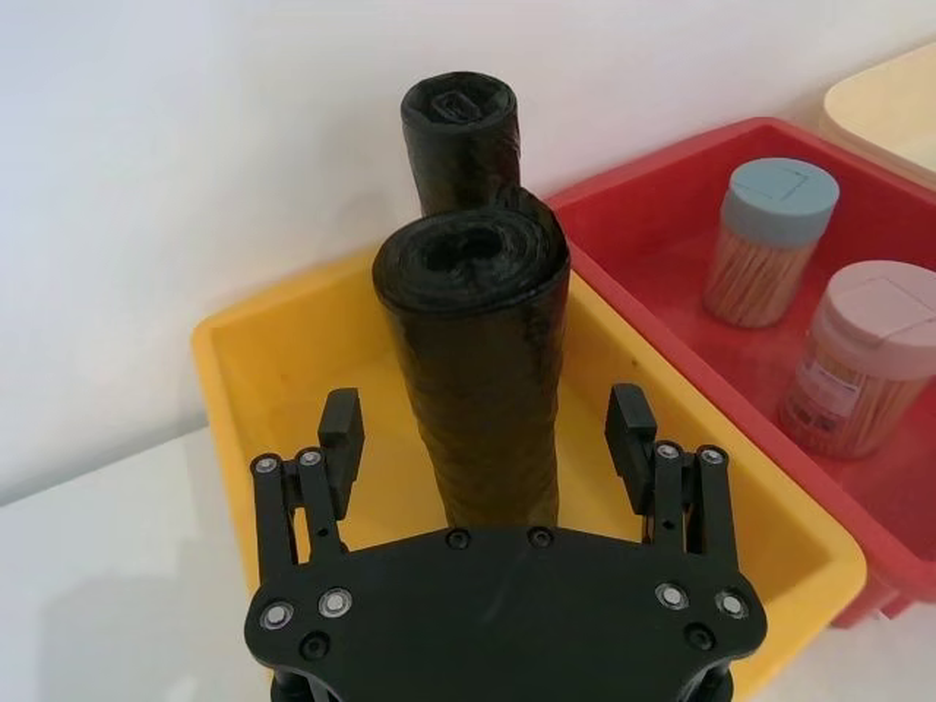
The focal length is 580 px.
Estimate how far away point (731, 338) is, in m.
0.336
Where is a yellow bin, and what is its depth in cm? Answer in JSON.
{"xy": [280, 367], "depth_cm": 33.8}
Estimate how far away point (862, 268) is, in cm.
24.4
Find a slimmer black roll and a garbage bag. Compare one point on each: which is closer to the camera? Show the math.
Slimmer black roll: at (461, 132), depth ~ 20.5 cm
Garbage bag: at (478, 353), depth ~ 15.2 cm
Comparison: 15.2 < 20.5
Answer: garbage bag
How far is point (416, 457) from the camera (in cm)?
31.3
